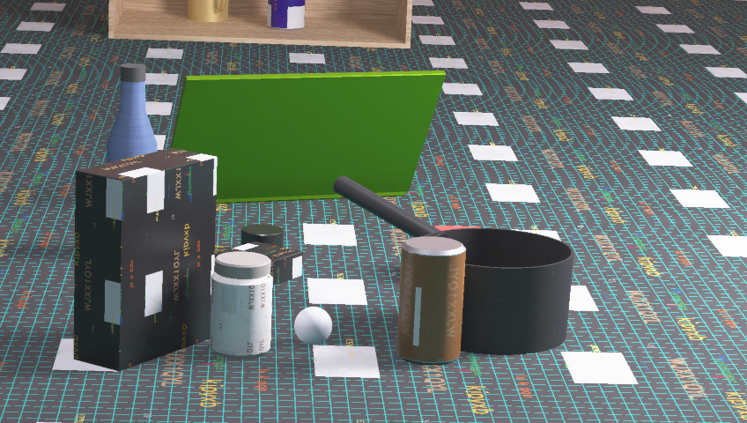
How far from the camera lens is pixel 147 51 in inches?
157.89

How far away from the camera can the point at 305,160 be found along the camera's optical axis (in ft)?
9.39

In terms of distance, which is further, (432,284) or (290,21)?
(290,21)

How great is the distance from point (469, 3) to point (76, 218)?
8.986 feet

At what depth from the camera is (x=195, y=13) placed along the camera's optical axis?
4323 mm

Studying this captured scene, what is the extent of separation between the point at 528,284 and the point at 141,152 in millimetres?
536

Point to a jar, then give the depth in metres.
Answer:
[240, 305], 2.201 metres

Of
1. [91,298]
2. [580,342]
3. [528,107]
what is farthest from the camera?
[528,107]

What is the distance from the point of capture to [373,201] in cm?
245.3

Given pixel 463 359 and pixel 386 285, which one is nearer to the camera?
pixel 463 359

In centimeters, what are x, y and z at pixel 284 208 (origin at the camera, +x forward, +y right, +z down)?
(286.5, -11.8, -0.4)

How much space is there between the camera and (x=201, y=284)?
2.25 meters

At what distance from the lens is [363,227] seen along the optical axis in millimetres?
2781

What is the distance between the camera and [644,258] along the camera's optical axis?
2.69m

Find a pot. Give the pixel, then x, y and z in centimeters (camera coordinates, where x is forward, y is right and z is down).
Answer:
(496, 293), at (225.6, 12.8, 8.6)

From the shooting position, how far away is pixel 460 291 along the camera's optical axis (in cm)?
222.3

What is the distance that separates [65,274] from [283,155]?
1.437 ft

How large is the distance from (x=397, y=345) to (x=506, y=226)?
1.989 feet

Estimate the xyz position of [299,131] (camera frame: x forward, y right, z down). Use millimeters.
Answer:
(2819, -97, -104)
